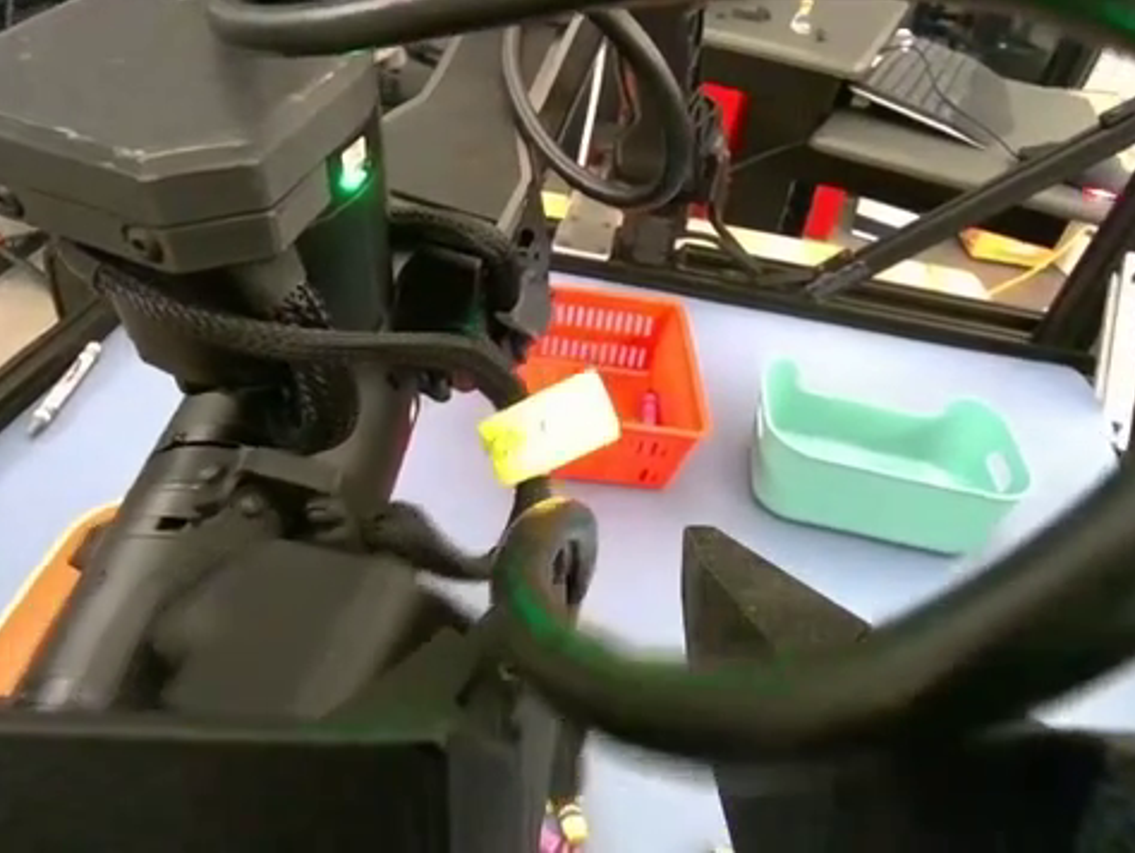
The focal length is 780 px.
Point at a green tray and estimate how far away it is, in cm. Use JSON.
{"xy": [913, 480], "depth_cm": 42.1}
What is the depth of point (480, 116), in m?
0.235
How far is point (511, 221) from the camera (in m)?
0.216
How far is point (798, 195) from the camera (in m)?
0.964
